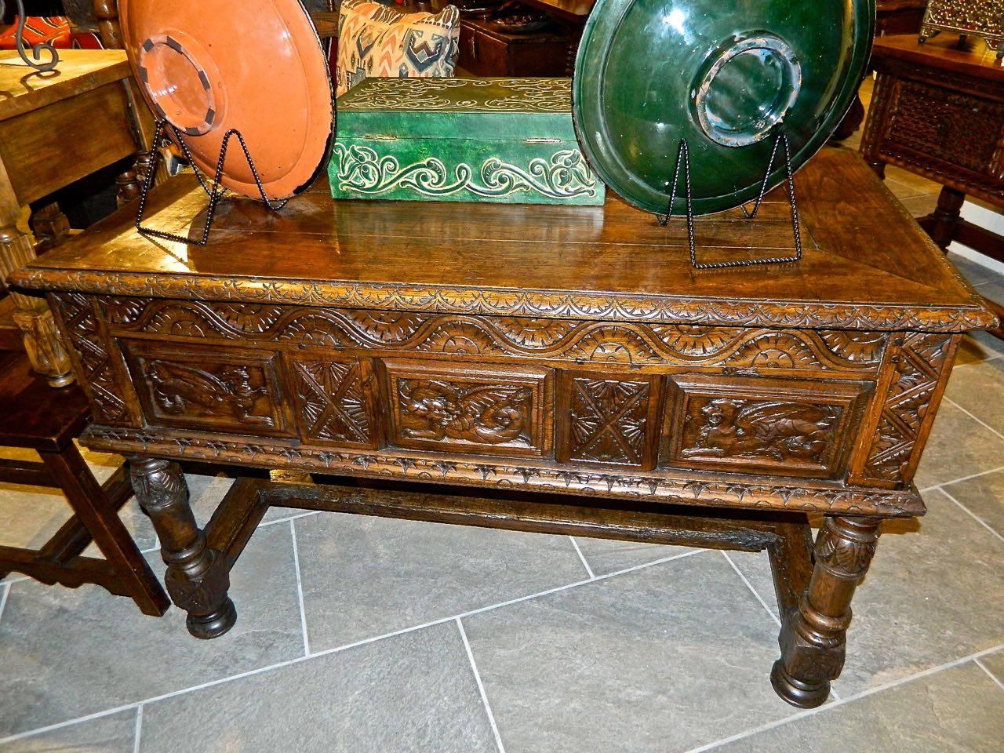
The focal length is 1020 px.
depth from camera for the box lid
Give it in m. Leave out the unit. 1.55
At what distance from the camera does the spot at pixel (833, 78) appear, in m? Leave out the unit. 1.45
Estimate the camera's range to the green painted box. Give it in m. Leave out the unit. 1.56
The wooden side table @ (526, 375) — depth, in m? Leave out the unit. 1.46
